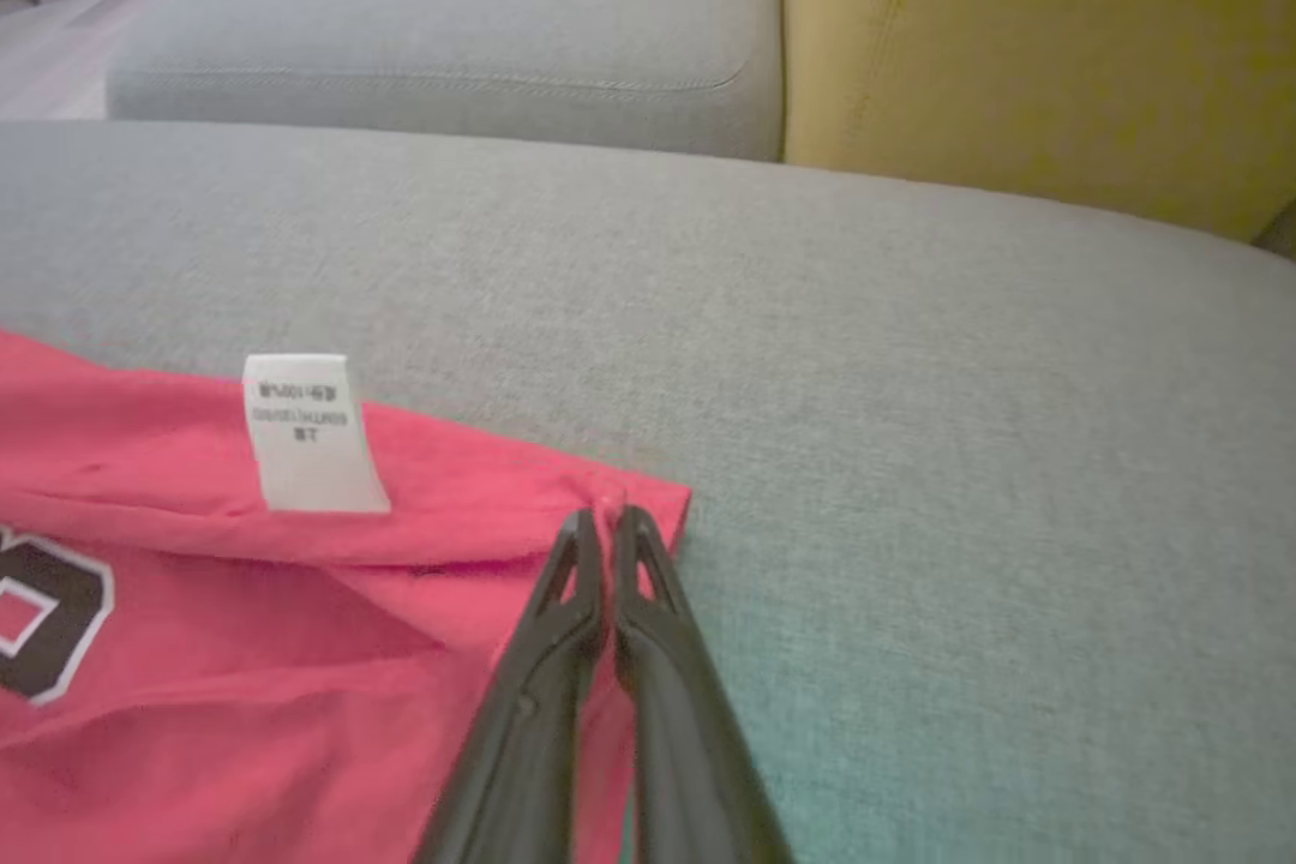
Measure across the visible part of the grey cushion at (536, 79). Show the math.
Real span ≈ 52.7 cm
Endpoints: (108, 79), (780, 79)
Span in the image = 780 - 108 = 672 px
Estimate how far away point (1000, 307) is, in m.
0.222
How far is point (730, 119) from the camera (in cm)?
42.2
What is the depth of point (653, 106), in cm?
40.8
